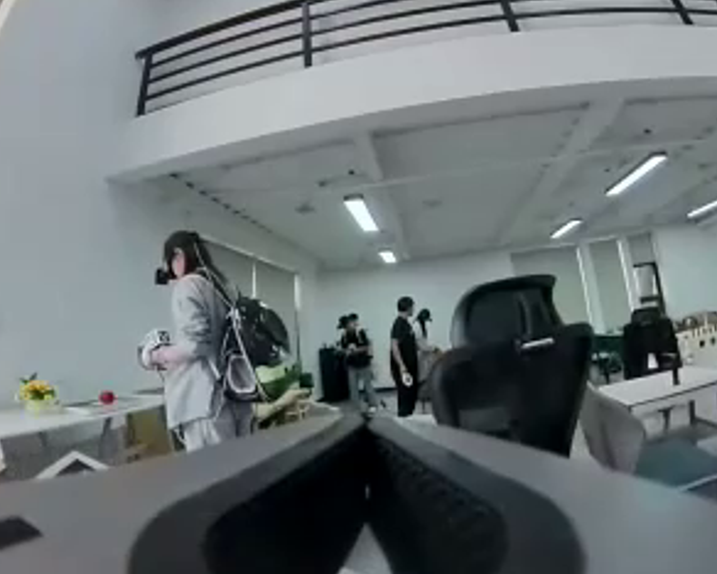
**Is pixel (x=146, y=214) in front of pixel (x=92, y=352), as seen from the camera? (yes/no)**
No

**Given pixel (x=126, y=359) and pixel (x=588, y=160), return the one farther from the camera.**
Pixel (x=588, y=160)

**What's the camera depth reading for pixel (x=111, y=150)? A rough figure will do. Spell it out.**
Two hundred forty-seven centimetres

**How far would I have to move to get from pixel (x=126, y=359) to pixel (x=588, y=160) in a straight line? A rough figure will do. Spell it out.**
Four hundred fifty-two centimetres

